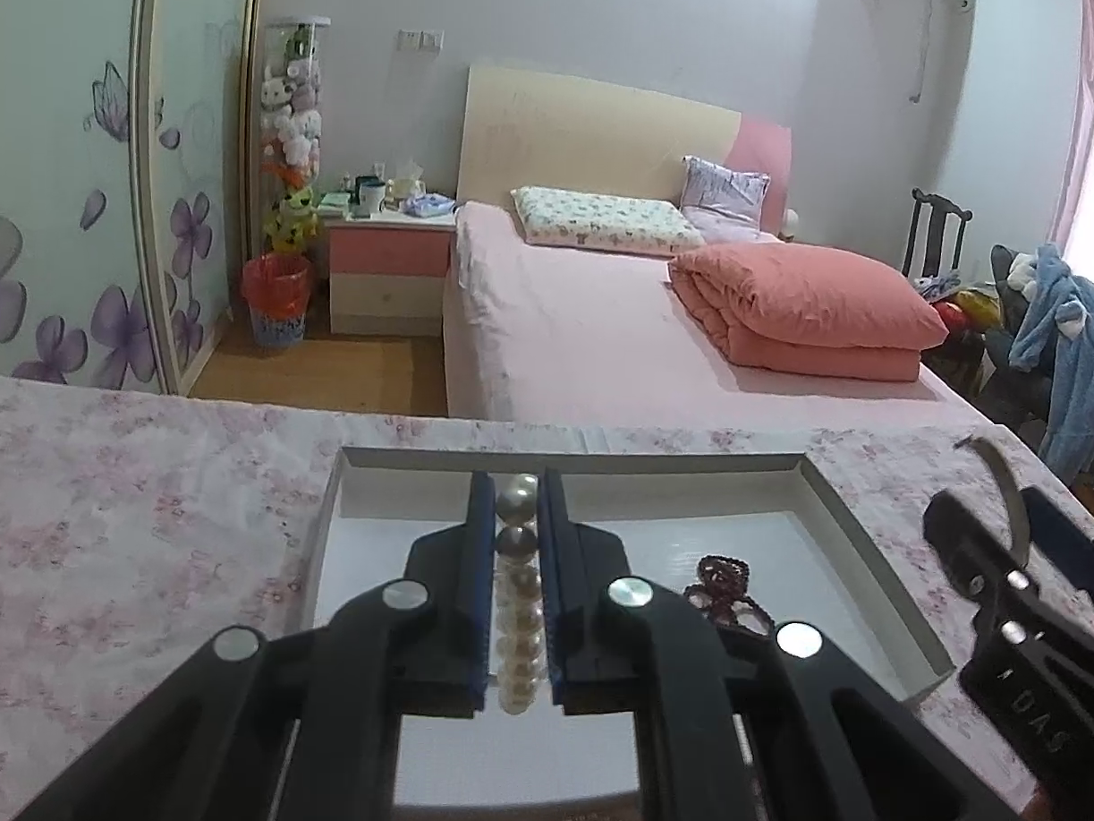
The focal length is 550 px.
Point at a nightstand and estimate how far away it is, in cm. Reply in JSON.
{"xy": [385, 260], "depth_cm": 191.5}
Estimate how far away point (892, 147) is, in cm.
231.9
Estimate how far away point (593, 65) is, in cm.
200.5
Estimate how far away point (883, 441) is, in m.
0.455
